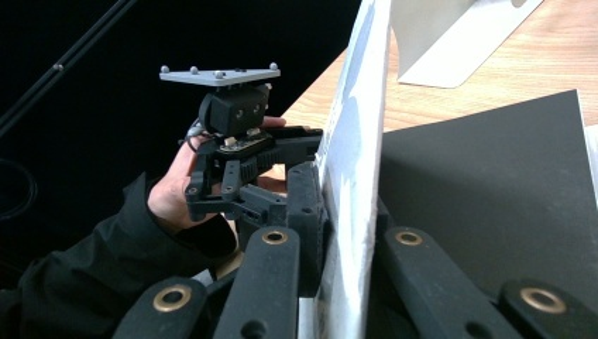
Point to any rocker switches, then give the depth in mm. I'd need a view that shows the rocker switches, and this one doesn't.
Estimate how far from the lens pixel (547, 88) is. I'd estimate 208 mm.
